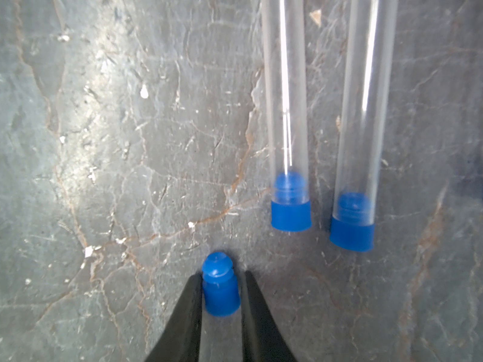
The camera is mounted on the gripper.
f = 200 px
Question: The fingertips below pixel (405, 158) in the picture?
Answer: Yes

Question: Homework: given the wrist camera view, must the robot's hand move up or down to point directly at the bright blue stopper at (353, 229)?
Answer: Up

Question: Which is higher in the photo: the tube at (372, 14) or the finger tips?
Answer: The tube at (372, 14)

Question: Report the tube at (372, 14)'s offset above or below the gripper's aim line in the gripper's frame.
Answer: Up 106 mm

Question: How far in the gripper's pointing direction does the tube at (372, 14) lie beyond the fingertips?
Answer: ~41 mm

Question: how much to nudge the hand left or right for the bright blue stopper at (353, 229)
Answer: Right 56 mm

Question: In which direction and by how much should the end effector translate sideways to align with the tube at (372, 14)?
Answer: Right 63 mm

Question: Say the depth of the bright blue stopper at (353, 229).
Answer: ~85 mm

